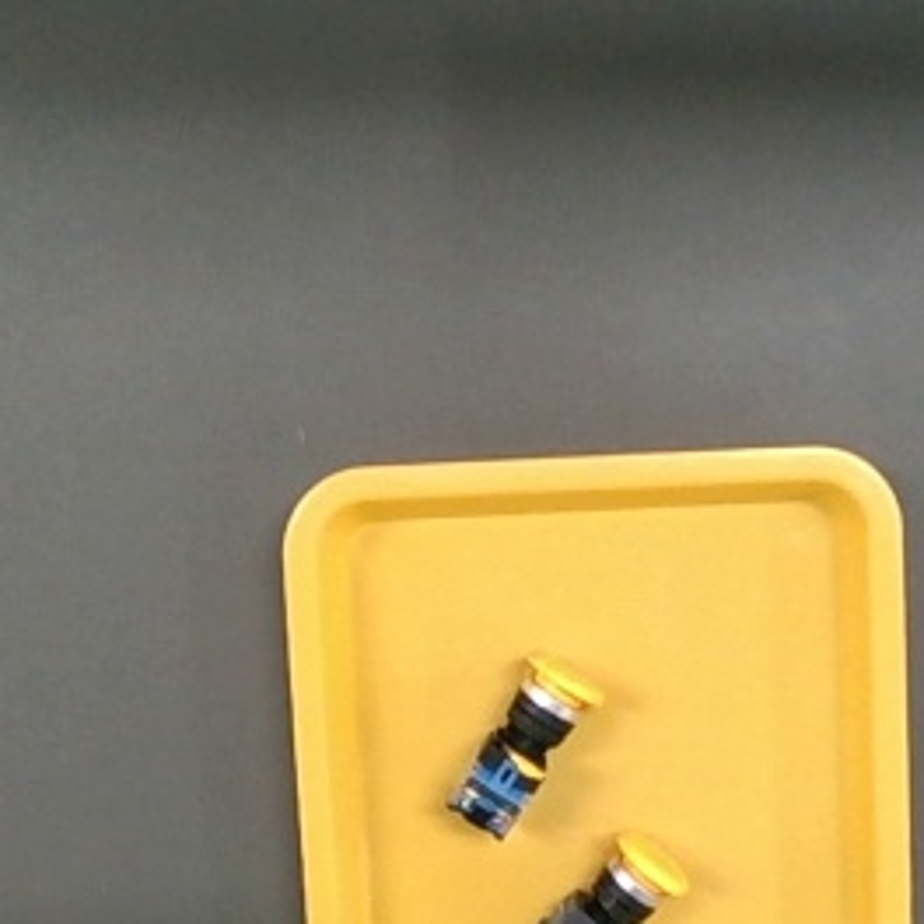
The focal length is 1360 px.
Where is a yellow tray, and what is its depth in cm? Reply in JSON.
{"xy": [722, 582], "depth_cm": 61.0}
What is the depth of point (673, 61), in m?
0.59
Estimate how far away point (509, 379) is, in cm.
60.8
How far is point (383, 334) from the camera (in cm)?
60.9
